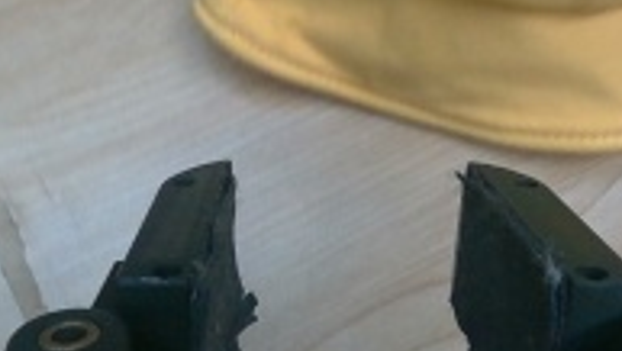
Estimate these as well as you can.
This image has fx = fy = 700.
The spot at pixel (x=391, y=201) appears at a camera distance of 19.2 cm.
The distance from the camera to the spot at pixel (x=307, y=27) is 18.9 cm.
From where the picture was taken, the spot at pixel (x=356, y=53) is about 18.8 cm away.
The range from the camera to the spot at pixel (x=443, y=130) is 19.9 cm.
The real-world distance between the spot at pixel (x=391, y=201) and the spot at pixel (x=356, y=53) is approximately 4.1 cm.
From the lens, the spot at pixel (x=172, y=72) is about 20.8 cm away.
Taking depth into account, the spot at pixel (x=172, y=72) and the spot at pixel (x=43, y=30) are 4.4 cm apart.
Measured in 3D, the distance from the spot at pixel (x=443, y=130) to the spot at pixel (x=95, y=40) is 10.8 cm.
